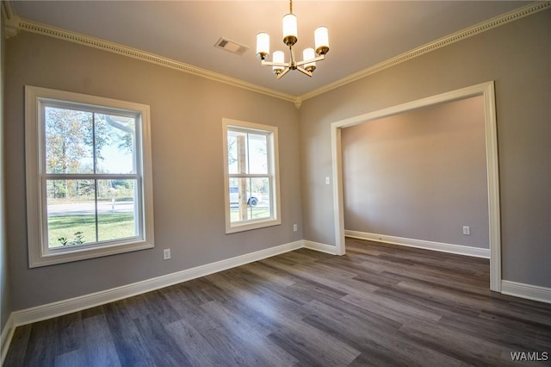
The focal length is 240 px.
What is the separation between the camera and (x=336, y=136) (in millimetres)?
3955

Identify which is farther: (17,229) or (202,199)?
(202,199)

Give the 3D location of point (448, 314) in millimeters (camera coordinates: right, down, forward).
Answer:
(1518, 1149, 2100)

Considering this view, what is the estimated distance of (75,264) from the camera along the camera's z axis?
2.39 meters

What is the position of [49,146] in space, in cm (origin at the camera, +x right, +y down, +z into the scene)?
(-222, -36, 236)

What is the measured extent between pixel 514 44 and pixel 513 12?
0.29 metres

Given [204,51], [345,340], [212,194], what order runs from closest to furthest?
[345,340]
[204,51]
[212,194]

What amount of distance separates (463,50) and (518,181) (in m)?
1.51

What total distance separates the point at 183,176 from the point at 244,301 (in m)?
1.69

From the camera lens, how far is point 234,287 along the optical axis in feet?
9.32

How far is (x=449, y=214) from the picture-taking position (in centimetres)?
393

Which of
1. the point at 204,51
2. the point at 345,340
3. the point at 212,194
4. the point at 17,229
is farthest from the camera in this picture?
the point at 212,194

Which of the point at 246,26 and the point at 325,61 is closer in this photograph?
the point at 246,26

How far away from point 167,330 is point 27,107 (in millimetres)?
2367

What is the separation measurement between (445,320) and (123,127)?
374 centimetres

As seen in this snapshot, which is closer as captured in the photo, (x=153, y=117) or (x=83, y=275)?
(x=83, y=275)

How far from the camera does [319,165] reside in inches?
166

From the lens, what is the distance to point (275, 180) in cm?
415

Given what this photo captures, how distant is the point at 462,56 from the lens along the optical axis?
2650 mm

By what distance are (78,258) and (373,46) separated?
396cm

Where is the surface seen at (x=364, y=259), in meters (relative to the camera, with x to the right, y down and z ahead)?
(1.37, 1.17, 3.70)

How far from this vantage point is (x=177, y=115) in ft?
10.1

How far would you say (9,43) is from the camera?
217cm
